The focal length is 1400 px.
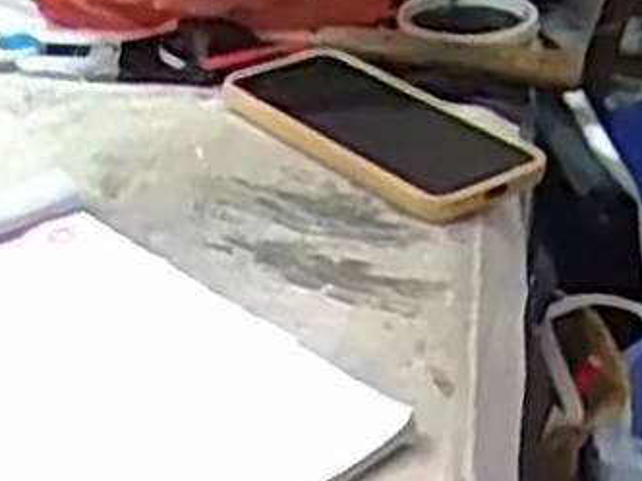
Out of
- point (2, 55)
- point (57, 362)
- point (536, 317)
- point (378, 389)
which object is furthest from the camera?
point (2, 55)

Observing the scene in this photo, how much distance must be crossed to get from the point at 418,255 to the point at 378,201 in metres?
0.05

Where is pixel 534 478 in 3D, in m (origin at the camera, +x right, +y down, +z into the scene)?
(0.096, 0.107, 0.649)

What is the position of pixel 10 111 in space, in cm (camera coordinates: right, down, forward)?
(-16.3, -6.8, 72.5)

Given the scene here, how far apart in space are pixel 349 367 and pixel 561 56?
344 millimetres

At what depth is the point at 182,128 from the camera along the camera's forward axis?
2.297 feet

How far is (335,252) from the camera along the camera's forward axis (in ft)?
1.99

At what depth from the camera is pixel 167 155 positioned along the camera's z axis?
0.68 metres

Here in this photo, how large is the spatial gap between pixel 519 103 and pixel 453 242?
22.1 centimetres

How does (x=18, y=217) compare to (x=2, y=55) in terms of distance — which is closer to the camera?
(x=18, y=217)

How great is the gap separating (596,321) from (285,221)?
7.42 inches

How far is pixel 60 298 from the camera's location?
1.936 ft

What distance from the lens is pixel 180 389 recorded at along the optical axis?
0.58 m

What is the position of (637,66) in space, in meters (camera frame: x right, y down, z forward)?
(0.490, -0.272, 2.224)

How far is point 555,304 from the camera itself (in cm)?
70.4

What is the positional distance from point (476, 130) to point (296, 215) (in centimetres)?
12.4

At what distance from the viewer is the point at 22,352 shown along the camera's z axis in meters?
0.59

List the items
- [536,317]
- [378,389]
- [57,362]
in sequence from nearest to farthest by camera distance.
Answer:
[378,389] < [57,362] < [536,317]

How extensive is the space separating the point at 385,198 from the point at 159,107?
14.9cm

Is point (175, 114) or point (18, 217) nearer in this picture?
point (18, 217)

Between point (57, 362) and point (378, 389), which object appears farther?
point (57, 362)

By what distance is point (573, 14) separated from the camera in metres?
2.73

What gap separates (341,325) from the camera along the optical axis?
55.8 cm
